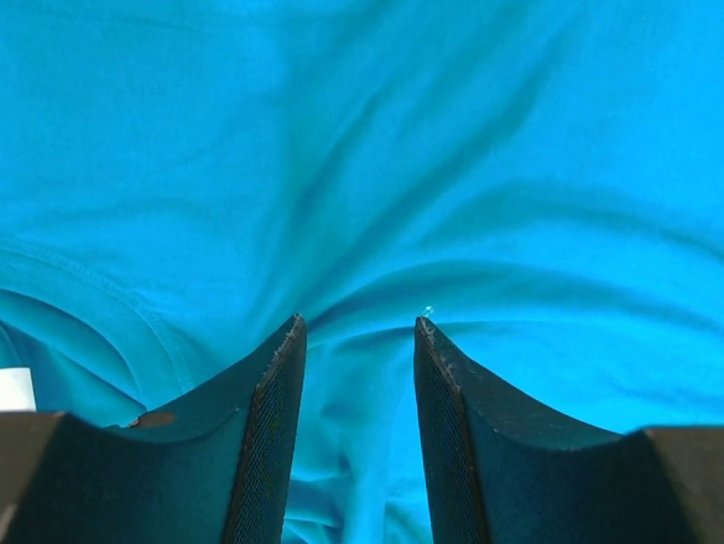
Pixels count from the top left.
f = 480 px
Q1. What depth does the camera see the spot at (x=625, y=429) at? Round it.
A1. Roughly 25 cm.

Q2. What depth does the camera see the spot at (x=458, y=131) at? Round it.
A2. Roughly 19 cm.

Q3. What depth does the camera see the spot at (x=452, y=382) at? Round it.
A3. Roughly 9 cm.

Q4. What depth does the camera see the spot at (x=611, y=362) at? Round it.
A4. Roughly 24 cm.

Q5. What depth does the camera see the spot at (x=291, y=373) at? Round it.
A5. Roughly 12 cm.

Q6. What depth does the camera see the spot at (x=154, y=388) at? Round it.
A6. Roughly 21 cm.

